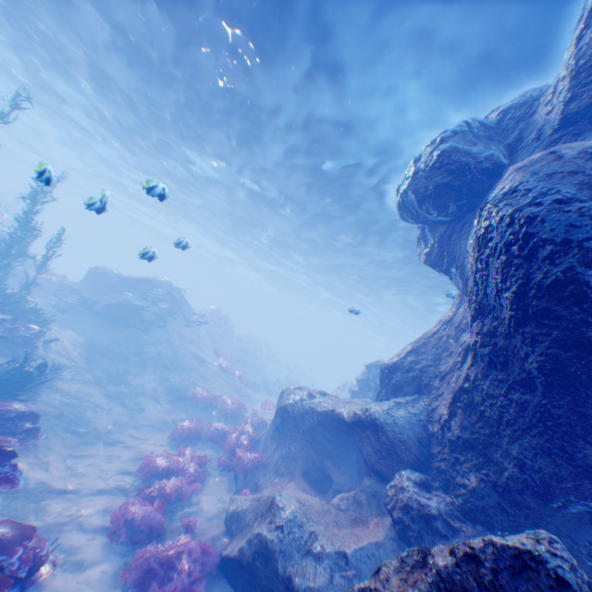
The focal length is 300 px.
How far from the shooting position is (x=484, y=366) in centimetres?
504

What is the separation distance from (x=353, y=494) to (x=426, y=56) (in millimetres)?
11667

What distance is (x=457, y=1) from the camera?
6.74 meters

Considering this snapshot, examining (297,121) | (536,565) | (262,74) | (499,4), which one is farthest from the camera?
(297,121)

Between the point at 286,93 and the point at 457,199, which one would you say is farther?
the point at 286,93

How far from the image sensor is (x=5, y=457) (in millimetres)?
5719

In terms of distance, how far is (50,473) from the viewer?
8203 millimetres

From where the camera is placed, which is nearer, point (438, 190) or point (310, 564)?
point (310, 564)

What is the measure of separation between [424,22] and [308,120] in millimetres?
5510

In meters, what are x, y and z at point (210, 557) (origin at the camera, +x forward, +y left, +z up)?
(6.49, 1.88, -5.73)

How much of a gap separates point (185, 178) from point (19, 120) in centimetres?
1888

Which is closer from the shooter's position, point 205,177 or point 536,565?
point 536,565

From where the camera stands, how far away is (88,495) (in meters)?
7.97

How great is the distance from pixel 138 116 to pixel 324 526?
71.6 ft

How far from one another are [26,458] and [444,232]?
12.9 m

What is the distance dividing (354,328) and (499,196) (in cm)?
6070

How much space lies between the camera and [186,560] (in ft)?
20.0

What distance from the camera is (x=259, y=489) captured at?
9141 millimetres

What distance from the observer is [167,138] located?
1875 cm

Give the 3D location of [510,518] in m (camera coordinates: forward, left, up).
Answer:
(4.59, -3.32, -3.45)

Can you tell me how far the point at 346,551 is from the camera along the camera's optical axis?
17.5 feet

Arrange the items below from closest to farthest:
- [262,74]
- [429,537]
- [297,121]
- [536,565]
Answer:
[536,565]
[429,537]
[262,74]
[297,121]

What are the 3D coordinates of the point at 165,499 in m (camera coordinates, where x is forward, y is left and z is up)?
(8.08, 3.57, -5.54)
